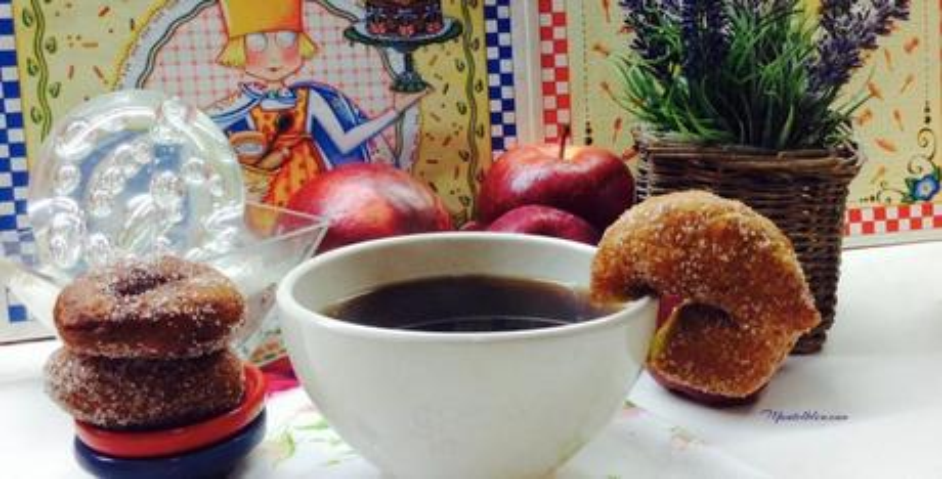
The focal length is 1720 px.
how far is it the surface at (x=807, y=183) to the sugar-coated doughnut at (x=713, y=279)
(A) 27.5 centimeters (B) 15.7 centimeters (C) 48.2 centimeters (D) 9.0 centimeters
B
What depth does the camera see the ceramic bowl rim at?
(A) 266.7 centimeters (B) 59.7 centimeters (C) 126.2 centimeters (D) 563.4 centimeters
B
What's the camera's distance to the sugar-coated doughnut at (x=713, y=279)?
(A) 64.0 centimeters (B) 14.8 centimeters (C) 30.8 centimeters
A
